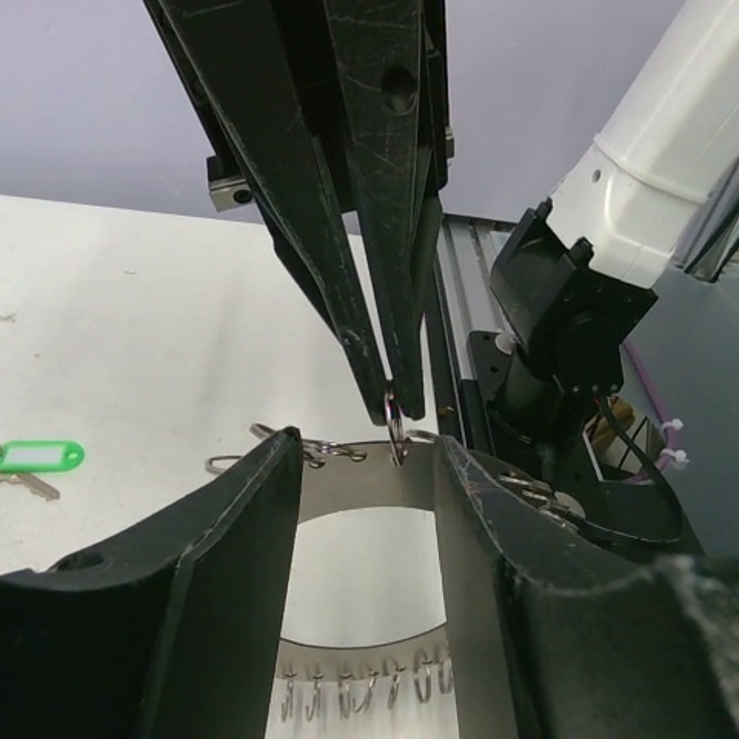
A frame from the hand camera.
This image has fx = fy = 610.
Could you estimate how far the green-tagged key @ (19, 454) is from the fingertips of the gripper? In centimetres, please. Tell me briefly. Looks like 28.9 centimetres.
